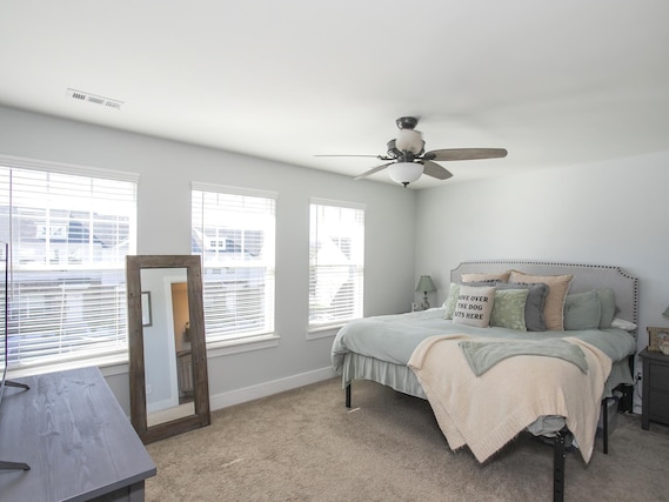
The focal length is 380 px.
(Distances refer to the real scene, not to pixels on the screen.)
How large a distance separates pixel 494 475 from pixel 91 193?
354cm

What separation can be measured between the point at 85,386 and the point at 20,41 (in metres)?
1.67

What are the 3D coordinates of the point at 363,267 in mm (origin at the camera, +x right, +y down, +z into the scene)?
(378, 212, 4857)

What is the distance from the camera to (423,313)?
4.05 metres

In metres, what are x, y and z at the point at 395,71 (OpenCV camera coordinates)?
(0.33, -0.97, 2.03)

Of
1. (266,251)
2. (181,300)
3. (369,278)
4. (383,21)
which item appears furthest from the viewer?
(369,278)

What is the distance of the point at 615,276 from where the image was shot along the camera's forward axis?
368 cm

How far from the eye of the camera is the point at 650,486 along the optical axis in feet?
7.82

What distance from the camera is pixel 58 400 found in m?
1.68

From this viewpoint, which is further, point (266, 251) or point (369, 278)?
point (369, 278)

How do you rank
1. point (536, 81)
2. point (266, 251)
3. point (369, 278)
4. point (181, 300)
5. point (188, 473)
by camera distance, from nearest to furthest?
point (536, 81), point (188, 473), point (181, 300), point (266, 251), point (369, 278)

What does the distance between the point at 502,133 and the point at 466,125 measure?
0.40 m

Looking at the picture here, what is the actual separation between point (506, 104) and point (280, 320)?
2.88 m

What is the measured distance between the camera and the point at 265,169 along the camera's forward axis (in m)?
3.91

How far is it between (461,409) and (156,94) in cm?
280

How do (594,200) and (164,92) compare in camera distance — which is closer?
(164,92)

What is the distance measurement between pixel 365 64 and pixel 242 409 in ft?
10.2

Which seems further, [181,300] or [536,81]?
[181,300]

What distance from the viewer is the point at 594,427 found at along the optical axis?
2.31 meters

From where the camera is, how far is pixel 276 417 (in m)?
3.38

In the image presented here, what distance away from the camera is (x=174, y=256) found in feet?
10.8

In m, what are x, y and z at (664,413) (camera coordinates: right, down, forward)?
(2.72, 1.33, 3.09)

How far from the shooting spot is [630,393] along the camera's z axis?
3507mm
